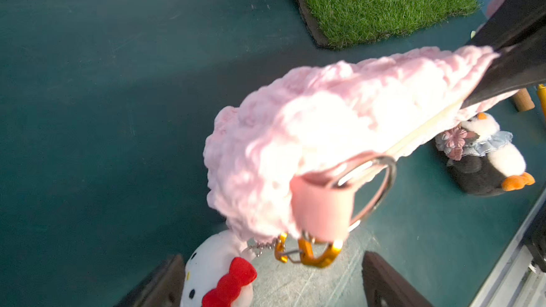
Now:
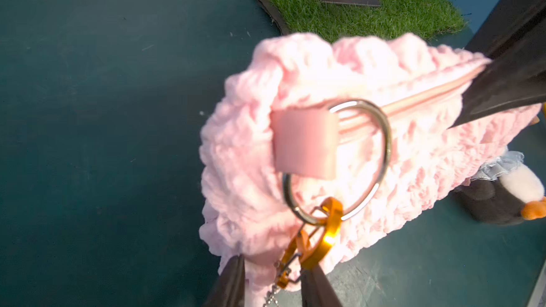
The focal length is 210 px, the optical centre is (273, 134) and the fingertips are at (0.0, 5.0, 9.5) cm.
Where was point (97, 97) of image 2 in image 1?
[134, 62]
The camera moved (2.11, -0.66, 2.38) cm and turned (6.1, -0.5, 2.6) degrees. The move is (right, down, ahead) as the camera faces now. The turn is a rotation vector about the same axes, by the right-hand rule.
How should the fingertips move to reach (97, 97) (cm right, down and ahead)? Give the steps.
In image 1: (134, 62)
Lens distortion: small
Corrected for the turn = (134, 62) rotated by (-6.1, 0.5, -2.6) degrees = (138, 93)
Disparity in x = 138 − 97 = 41 px
Pixels from centre = 138 − 273 = -135 px
Depth = (focal length × move right − pixels from centre × move ahead) / disparity = (210 × 2.11 − (-135) × 2.38) / 41 = (443.1 − (-321.3)) / 41 = 764.4 / 41 = 18.6 cm
Right of the camera = (x − centre x) × depth / focal length = (97 − 273) × 18.6 / 210 = -15.6 cm
Down from the camera = (y − centre y) × depth / focal length = (97 − 134) × 18.6 / 210 = -3.3 cm
Offset = (right, down, depth) − fingertips = (-15.6, -3.3, 18.6) − (0.0, 5.0, 9.5) = (-15.6, -8.3, 9.1) cm
Between the fingers? no
